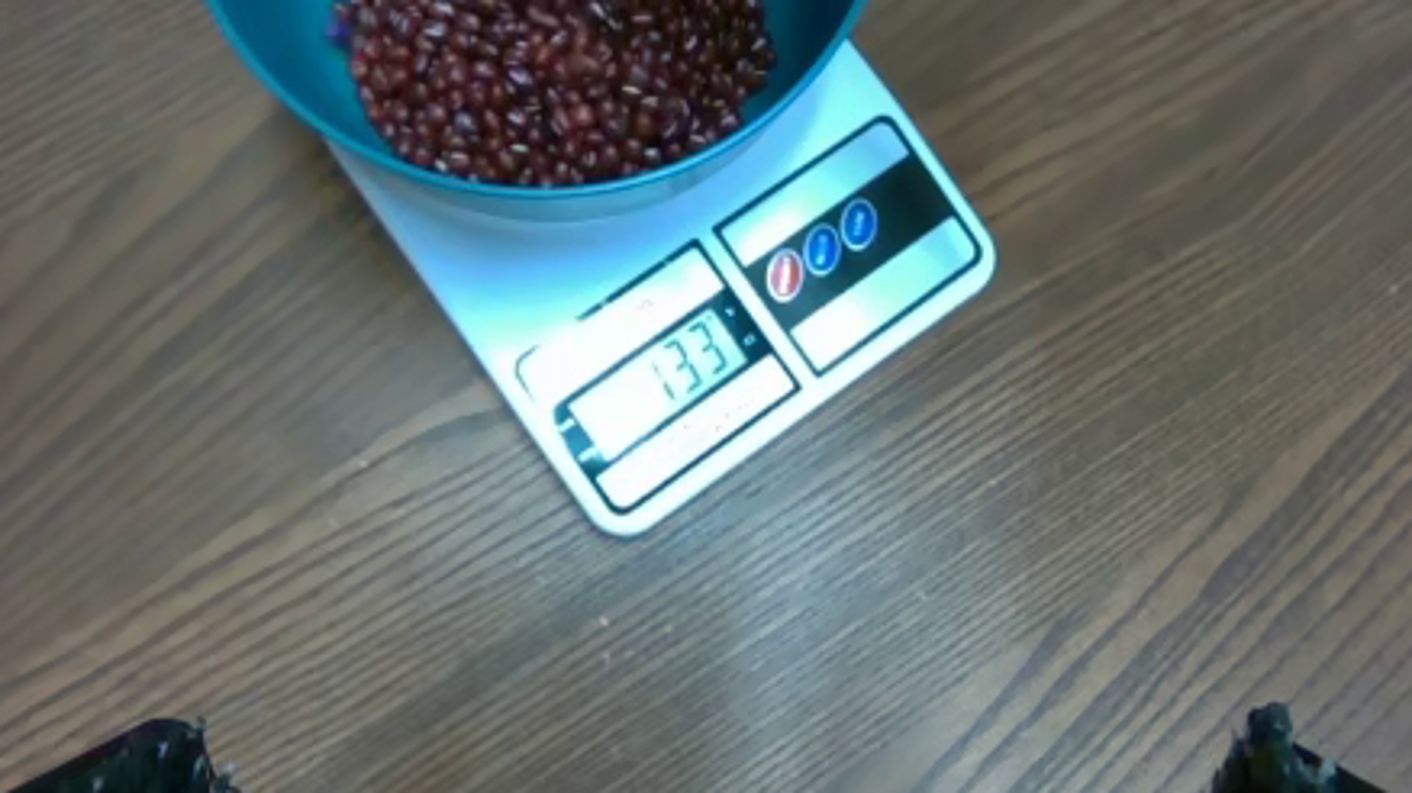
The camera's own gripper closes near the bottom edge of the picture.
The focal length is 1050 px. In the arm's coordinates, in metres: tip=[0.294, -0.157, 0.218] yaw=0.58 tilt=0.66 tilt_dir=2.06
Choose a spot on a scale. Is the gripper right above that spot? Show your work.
Scale: pixel (759, 343)
Spot straight below the gripper: (671, 674)
Offset right in the image ≈ 0.025 m
Offset up in the image ≈ 0.098 m
Image right, in the arm's axes = (cos(yaw), sin(yaw)) = (cos(0.58), sin(0.58)) = (0.836, 0.548)
Image up, in the arm's axes = (-sin(yaw), cos(yaw)) = (-0.548, 0.836)
Move = offset right * image right + offset up * image up = 0.025 * (0.836, 0.548) + 0.098 * (-0.548, 0.836) = (-0.033, 0.096) m
Goal = tip + move = (0.294, -0.157) + (-0.033, 0.096) = (0.261, -0.061) m
Length of the move = sqrt((-0.033)^2 + 0.096^2) = 0.102 m
Lined up (within 0.02 m)? 0.102 >= 0.02, so no
